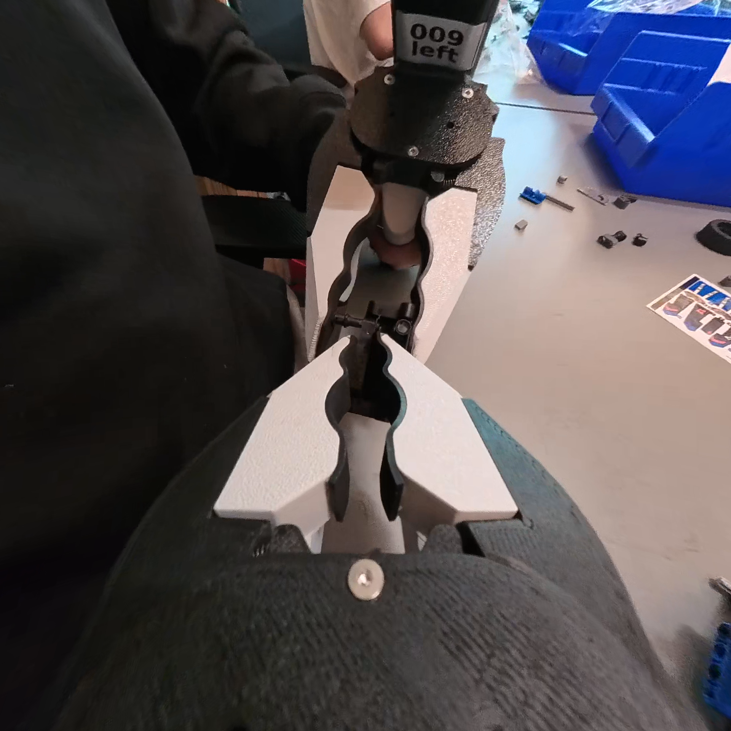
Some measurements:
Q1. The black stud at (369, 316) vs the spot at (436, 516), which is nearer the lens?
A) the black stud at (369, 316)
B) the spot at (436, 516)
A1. B) the spot at (436, 516)

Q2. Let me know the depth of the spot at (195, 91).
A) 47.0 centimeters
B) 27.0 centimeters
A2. B) 27.0 centimeters

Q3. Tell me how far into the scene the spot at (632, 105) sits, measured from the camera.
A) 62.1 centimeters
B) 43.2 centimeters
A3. B) 43.2 centimeters

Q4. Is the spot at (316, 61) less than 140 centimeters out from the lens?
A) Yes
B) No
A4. A) Yes

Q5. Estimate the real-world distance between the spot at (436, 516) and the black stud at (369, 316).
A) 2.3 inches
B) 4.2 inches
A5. B) 4.2 inches

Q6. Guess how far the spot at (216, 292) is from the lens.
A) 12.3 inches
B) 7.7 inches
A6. B) 7.7 inches

